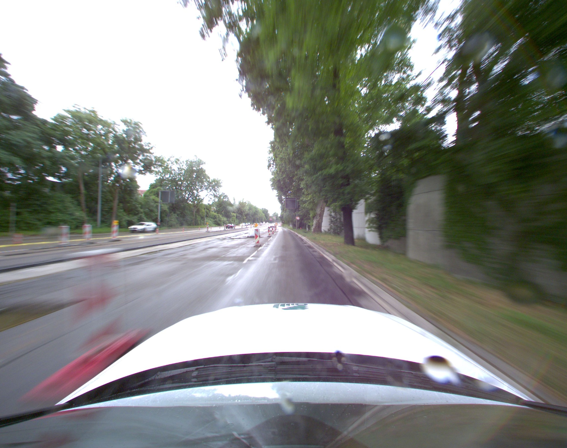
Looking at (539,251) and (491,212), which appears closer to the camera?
(539,251)

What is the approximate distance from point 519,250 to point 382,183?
25.9 ft

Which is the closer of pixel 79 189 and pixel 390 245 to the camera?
pixel 390 245

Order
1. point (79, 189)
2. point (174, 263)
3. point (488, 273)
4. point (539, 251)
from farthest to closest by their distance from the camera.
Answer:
point (79, 189), point (174, 263), point (488, 273), point (539, 251)

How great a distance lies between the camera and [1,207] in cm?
1996

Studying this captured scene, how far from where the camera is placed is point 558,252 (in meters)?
5.24

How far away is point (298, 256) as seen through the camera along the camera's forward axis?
9.76 m

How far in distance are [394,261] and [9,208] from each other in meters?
34.9

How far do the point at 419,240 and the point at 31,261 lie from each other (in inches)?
606

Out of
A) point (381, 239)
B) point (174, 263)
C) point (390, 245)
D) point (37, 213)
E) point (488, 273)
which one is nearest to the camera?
point (488, 273)

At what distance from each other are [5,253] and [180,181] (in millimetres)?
45609

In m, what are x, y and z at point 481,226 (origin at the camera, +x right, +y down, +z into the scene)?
(5.98, 0.11, 6.53)

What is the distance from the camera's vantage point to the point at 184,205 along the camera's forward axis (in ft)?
171

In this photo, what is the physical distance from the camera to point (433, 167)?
8.14 metres

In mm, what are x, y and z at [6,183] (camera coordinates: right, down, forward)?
(-32583, -4455, 24587)

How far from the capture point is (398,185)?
40.8 ft

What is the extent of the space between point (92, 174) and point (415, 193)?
38.9 metres

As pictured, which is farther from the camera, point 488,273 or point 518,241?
point 488,273

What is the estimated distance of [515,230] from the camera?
5983 mm

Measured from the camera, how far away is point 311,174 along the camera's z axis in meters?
14.0

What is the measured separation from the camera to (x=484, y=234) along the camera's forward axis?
255 inches

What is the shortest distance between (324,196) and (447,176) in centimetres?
657

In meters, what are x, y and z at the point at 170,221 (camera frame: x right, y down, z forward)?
(-24.94, -0.28, 45.15)
